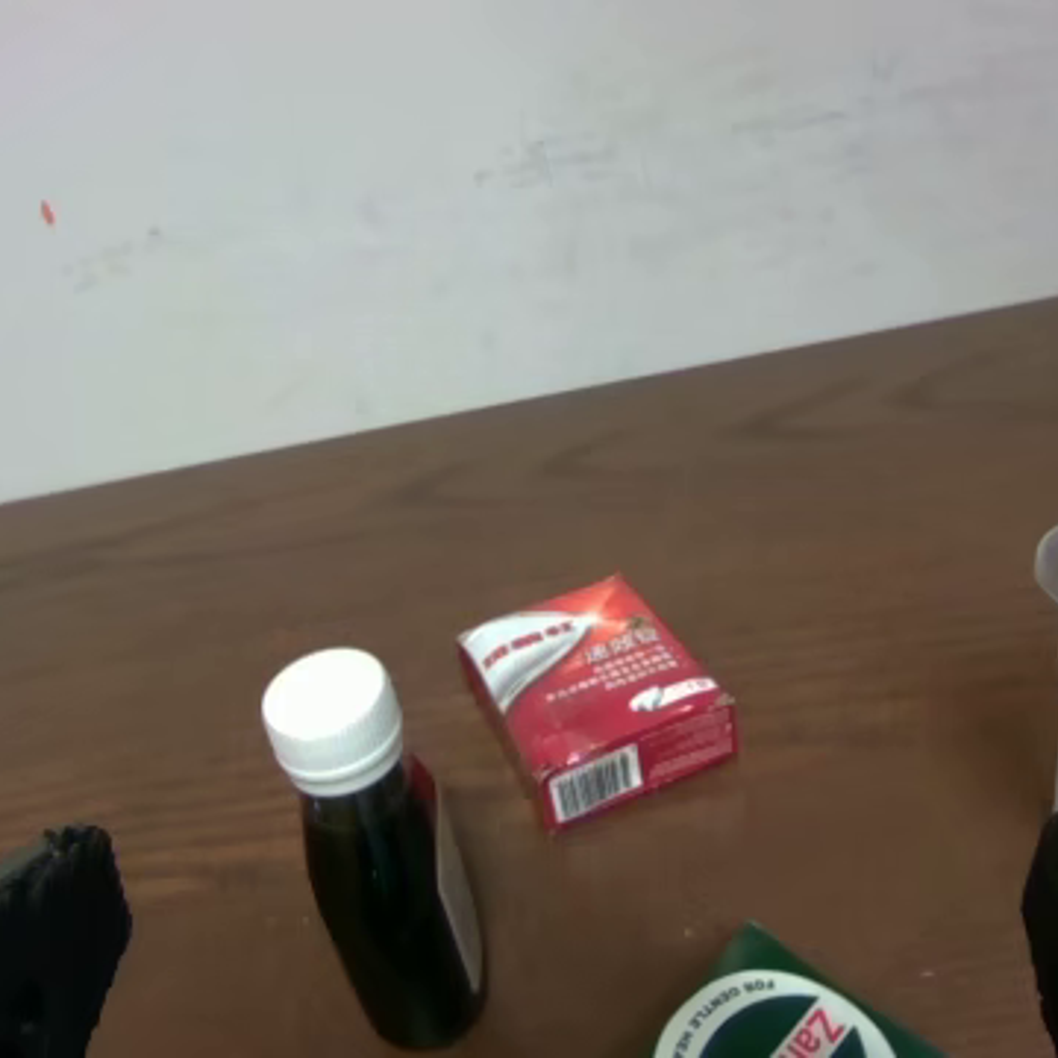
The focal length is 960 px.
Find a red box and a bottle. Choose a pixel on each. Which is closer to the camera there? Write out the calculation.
Red box: pixel (606, 703), depth ≈ 31.6 cm
Bottle: pixel (377, 833), depth ≈ 22.7 cm
Compare the depths: 22.7 < 31.6
Closer: bottle
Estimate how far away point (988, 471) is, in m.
0.463
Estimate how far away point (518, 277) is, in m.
0.578
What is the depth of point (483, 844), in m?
0.316
